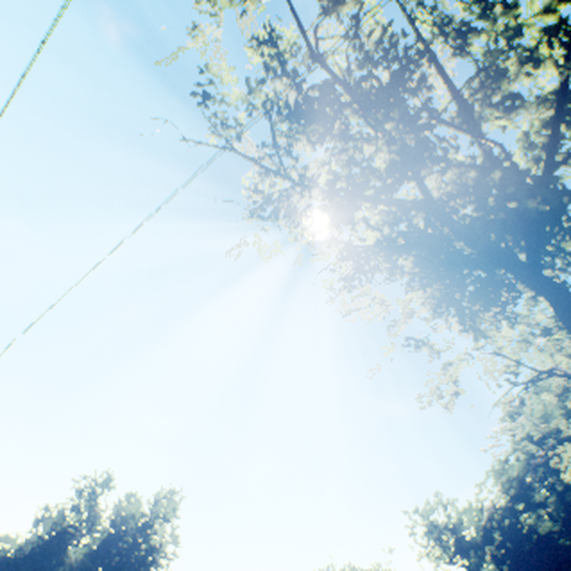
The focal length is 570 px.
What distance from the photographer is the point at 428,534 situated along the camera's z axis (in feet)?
112

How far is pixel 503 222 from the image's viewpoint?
12044mm

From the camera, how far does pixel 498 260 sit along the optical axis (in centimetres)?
1110

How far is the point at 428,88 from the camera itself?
27.9 ft

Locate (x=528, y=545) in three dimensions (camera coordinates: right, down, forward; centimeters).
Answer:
(1275, 1373, 2910)

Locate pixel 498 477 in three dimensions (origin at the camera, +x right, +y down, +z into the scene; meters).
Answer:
(11.72, 10.70, 30.93)

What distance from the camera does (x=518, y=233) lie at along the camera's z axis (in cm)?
1208

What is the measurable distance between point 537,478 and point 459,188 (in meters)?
20.9

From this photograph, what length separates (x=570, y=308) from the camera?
386 inches

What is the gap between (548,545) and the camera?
28020 mm

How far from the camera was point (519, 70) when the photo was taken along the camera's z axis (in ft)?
34.7

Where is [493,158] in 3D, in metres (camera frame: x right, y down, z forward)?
(3.62, -2.15, 10.40)

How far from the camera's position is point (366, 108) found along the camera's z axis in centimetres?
874
